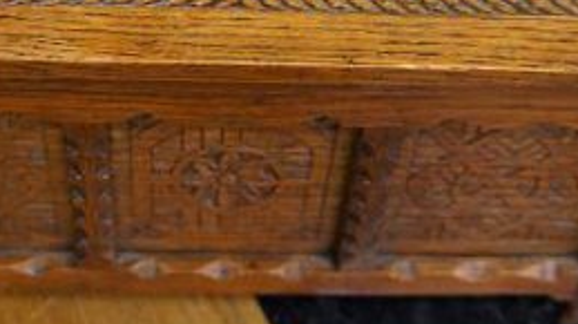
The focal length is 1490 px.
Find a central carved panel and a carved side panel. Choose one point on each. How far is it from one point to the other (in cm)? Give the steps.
Central carved panel: pixel (228, 186), depth ~ 43.1 cm
Carved side panel: pixel (496, 188), depth ~ 43.1 cm
Offset across the image ~ 7.7 cm
Depth offset = 43.1 - 43.1 = 0.0 cm
Straight-line distance = sqrt(offset across the image**2 + depth offset**2) = sqrt(7.7**2 + 0.0**2) = 7.7 cm
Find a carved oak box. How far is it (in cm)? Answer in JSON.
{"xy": [222, 5], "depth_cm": 38.0}
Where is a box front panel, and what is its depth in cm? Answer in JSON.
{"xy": [219, 182], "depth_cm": 43.0}
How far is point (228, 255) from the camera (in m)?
0.46
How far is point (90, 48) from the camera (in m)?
0.37
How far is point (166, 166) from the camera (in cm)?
42.4
